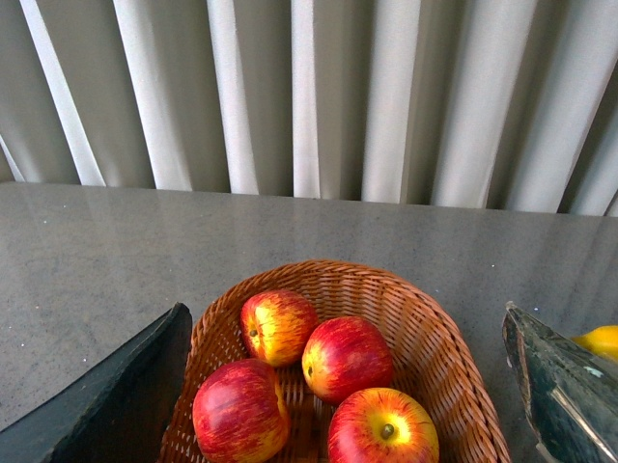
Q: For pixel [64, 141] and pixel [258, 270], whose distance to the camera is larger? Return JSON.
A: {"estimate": "pixel [64, 141]"}
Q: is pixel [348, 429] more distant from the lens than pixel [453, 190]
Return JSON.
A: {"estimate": false}
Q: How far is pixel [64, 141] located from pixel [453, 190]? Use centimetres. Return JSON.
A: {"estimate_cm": 75.5}
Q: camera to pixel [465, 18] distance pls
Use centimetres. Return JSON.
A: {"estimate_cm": 53.2}
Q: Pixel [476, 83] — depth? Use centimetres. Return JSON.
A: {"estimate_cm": 55.8}
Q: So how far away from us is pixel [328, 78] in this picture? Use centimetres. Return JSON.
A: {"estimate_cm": 57.8}
